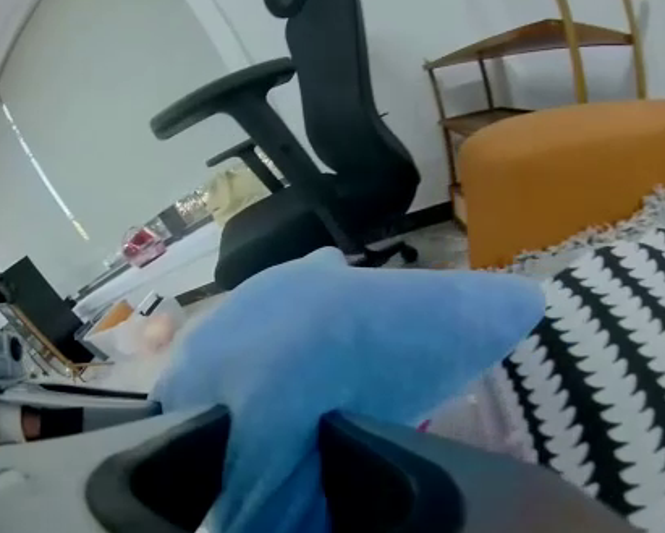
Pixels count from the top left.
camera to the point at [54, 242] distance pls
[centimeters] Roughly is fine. 130 cm
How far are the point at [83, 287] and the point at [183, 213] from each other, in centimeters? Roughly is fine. 148 cm
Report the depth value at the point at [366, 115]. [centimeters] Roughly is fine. 46 cm
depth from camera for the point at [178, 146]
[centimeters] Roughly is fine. 108 cm
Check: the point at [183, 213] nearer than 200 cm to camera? Yes
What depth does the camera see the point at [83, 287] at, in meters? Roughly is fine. 1.55 m
